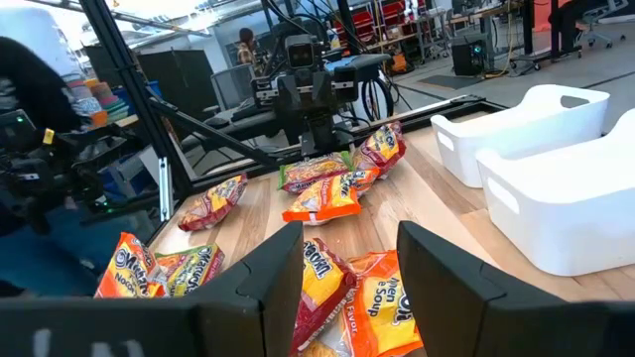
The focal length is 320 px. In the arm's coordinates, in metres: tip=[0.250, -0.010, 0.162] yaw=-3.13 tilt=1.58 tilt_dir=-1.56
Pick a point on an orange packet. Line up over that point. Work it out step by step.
Orange packet: at (382, 303)
Spot straight below the gripper: below the image
Gap right in the image ~ 0.001 m
Gap up in the image ~ 0.101 m
Image right, in the arm's axes = (cos(yaw), sin(yaw)) = (cos(-3.13), sin(-3.13)) = (-1.000, -0.012)
Image up, in the arm's axes = (-sin(yaw), cos(yaw)) = (0.012, -1.000)
Move = gap right * image right + gap up * image up = 0.001 * (-1.000, -0.012) + 0.101 * (0.012, -1.000) = (0.000, -0.101) m
New position = tip + move = (0.250, -0.010) + (0.000, -0.101) = (0.250, -0.111) m
Length of the move = sqrt(0.000**2 + (-0.101)**2) = 0.101 m
Lined up to begin with (within 0.02 m)? 0.101 >= 0.02, so no
